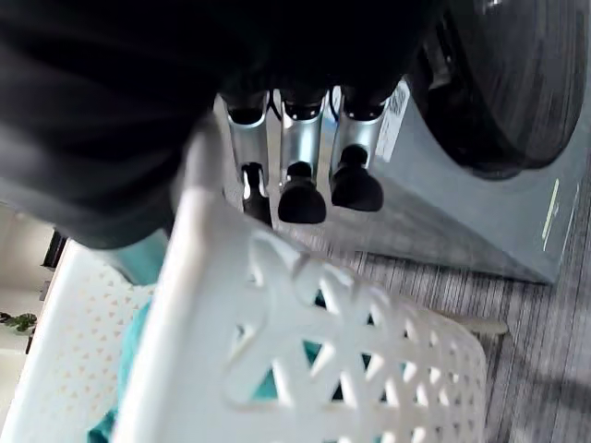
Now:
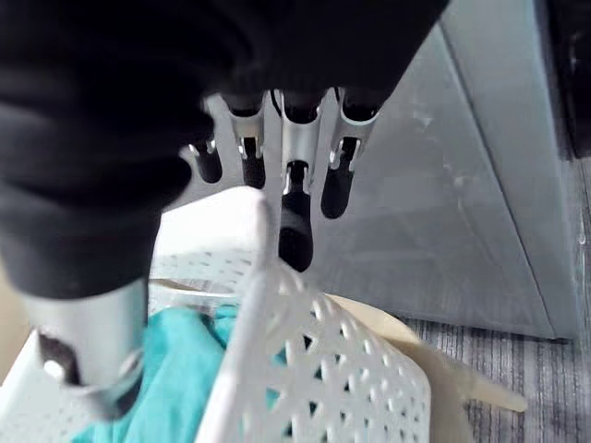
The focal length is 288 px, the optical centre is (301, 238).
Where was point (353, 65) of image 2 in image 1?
on the gripper
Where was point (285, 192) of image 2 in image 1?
moved
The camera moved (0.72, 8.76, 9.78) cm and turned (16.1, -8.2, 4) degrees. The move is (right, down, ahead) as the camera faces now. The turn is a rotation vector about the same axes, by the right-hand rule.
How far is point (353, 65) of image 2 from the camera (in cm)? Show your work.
In image 1: it moves with the camera, so can't triangulate
Depth ≈ 6.2 cm
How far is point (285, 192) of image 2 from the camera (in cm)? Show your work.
In image 1: it moved, so can't triangulate
Depth ≈ 14.7 cm
